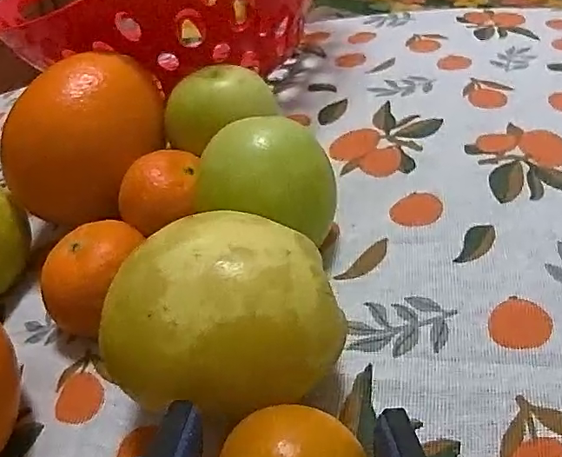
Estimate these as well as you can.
please estimate depth for the point at (202, 28)
No need to be exact.

25 centimeters

What is the depth value of the point at (373, 421)? No need to be exact.

14 centimeters

What's the distance to the point at (427, 428) from the camera position? No need to be exact.

14 centimeters

What is the Euclidean distance between the point at (373, 421) and the point at (202, 28)? No need to be exact.

20 centimeters

Which one's further back, the point at (423, 404) or the point at (380, 444)?

the point at (423, 404)

